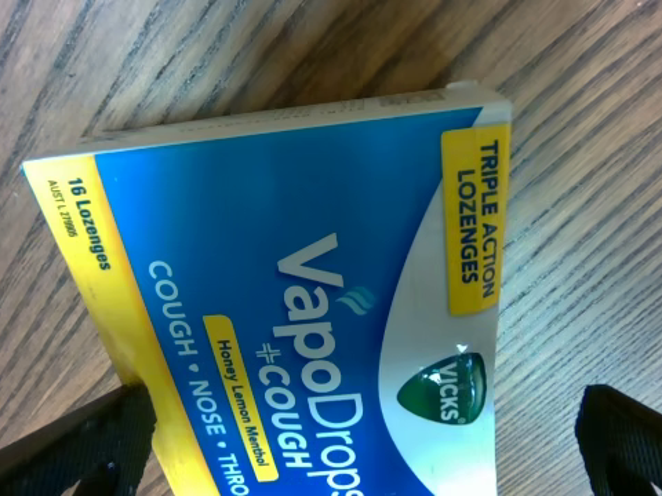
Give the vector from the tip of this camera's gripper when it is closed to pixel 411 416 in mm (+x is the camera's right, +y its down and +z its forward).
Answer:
(12, 3, 2)

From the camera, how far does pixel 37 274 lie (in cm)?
11.4

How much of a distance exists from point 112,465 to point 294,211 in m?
0.06

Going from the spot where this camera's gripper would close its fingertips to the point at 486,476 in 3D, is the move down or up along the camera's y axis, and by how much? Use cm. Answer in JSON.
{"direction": "down", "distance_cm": 2.1}

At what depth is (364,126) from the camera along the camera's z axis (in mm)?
71

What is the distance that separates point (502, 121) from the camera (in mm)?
70

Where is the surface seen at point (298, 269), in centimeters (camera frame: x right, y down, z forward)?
(-0.6, 0.4, 8.2)

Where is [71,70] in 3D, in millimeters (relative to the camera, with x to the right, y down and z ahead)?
(-53, -36, 94)

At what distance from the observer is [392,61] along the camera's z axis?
0.308 feet

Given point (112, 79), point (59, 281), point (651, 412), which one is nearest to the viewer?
point (651, 412)

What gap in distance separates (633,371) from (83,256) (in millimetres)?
152

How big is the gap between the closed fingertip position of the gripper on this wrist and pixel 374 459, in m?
0.02

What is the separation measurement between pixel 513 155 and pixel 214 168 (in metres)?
0.07

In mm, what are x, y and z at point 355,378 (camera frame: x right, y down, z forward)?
(5, 27, 92)

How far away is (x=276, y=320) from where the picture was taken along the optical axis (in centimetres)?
8.6

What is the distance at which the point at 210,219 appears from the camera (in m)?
0.08

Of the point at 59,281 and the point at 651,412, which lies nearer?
the point at 651,412

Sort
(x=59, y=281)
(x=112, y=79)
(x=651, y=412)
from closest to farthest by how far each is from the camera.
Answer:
(x=651, y=412), (x=112, y=79), (x=59, y=281)

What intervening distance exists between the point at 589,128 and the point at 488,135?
0.05 metres

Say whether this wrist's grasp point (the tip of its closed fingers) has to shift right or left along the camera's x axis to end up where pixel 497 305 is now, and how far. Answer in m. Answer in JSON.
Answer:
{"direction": "right", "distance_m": 0.026}

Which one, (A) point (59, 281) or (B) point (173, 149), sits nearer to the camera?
(B) point (173, 149)

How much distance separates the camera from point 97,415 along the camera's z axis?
0.08 m

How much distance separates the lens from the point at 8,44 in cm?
9.2

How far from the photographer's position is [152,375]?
0.09 metres

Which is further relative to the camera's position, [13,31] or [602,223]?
[602,223]

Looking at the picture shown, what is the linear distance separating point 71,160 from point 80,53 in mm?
33

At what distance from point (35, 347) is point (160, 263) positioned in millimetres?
69
